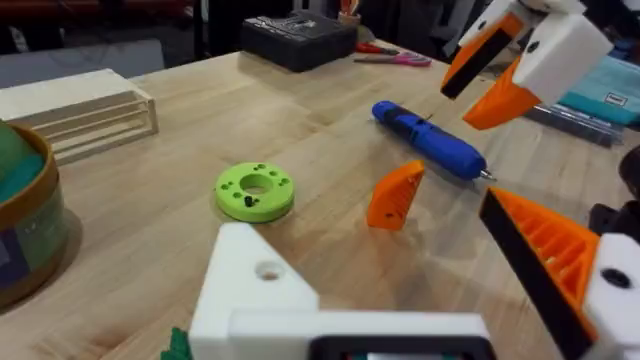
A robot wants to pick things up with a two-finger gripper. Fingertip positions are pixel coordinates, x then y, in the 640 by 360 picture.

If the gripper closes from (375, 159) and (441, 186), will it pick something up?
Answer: No

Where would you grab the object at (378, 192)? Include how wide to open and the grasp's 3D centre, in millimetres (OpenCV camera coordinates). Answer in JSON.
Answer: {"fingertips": [[366, 171], [436, 199]], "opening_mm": 78, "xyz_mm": [89, 1, 387]}

